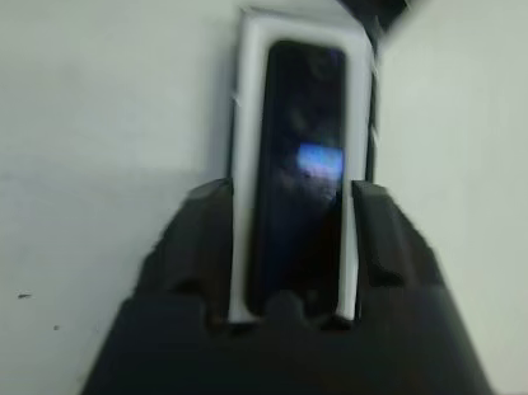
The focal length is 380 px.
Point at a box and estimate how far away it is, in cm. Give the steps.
Location: (251, 99)
Edge pixels: (226, 165), (369, 174)
Span in the image = √((369 − 226)² + (174 − 165)²) = 143 px
True span ≈ 4.7 cm
Depth = focal length × true span ÷ span in the image = 380 × 4.7 ÷ 143 = 12.5 cm
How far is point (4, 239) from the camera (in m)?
0.122
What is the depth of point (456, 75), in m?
0.163
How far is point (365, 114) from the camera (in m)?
0.128
